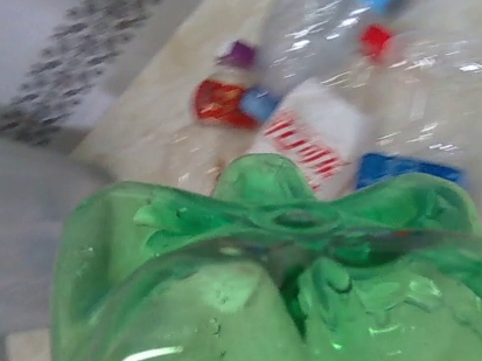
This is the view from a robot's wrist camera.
I'd like to know the width of the red cap located at <376, 39>. In centimeters, please.
Answer:
2.1
which is nearer, the red cap located at <376, 39> or the blue label located at <378, 167>
Answer:
blue label
I want to know how far the blue label located at <378, 167> is from the red cap located at <376, 39>. In centimeters, please.
Answer:
10.6
